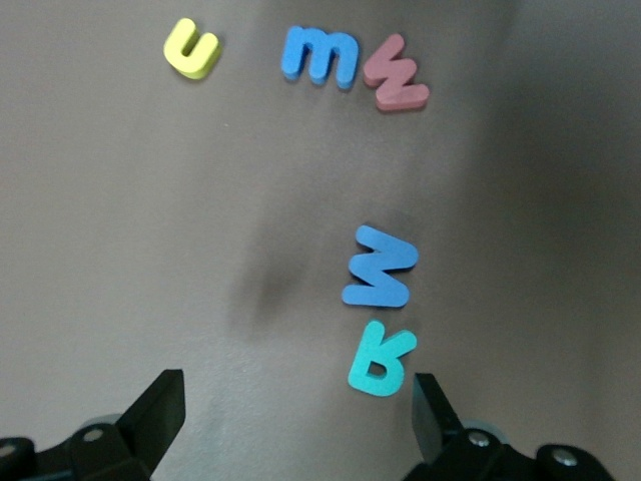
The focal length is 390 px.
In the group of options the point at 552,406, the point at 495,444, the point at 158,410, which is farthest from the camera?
the point at 552,406

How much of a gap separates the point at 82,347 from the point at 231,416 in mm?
88

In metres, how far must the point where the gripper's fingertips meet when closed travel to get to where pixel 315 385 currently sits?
0.034

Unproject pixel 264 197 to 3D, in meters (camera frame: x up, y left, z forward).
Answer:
(0.024, 0.030, 0.199)

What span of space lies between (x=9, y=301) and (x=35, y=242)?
0.116 ft

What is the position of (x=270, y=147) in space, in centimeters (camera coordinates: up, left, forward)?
(5.0, 2.7, 19.9)

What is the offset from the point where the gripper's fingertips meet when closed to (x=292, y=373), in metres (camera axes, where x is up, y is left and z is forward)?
(-0.003, 0.005, 0.033)

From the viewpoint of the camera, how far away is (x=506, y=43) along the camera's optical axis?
0.190 metres

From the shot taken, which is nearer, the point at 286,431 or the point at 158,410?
the point at 158,410

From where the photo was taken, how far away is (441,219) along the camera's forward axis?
0.192 meters

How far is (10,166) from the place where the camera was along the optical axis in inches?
8.26

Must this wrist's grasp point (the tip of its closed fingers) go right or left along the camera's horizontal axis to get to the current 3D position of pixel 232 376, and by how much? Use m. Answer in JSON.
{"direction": "left", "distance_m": 0.036}

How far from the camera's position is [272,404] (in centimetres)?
19.8

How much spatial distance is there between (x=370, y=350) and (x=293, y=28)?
0.535 ft

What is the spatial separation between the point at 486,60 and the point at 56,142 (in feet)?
0.749

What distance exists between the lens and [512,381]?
18.9 cm

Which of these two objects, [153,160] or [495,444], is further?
[153,160]

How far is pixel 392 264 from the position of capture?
188 mm

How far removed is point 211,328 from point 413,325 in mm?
103

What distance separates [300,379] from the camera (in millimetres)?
197

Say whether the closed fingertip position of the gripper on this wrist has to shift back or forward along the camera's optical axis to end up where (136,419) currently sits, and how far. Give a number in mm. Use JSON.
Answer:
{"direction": "back", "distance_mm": 50}

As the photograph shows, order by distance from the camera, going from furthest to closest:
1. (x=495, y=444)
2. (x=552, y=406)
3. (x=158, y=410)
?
(x=552, y=406), (x=158, y=410), (x=495, y=444)

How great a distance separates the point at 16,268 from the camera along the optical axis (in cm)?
20.9

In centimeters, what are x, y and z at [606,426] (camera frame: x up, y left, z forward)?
(-8.7, -13.6, 18.5)

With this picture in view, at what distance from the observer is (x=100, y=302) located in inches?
8.08
